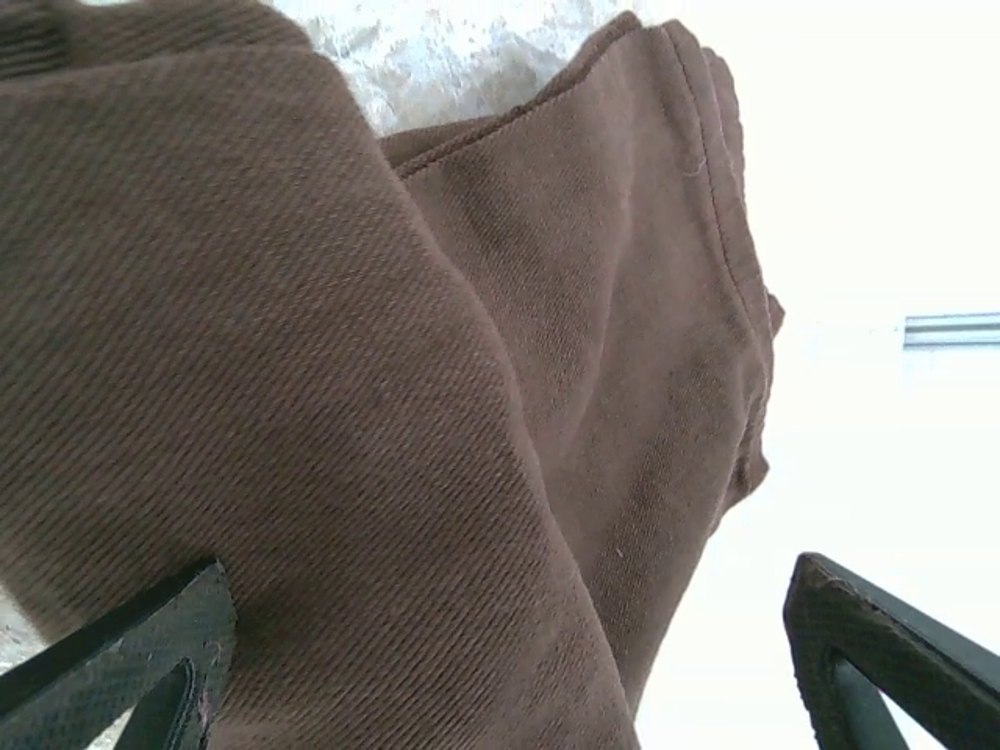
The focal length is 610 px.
If the jaws kept going straight ahead, would they pass within 1.5 cm of the brown cloth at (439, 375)? (Y/N)
Answer: N
How far in front of the end effector tip, along its axis, is the brown cloth? Reply in plain English.
Answer: That'd be 2.3 cm.
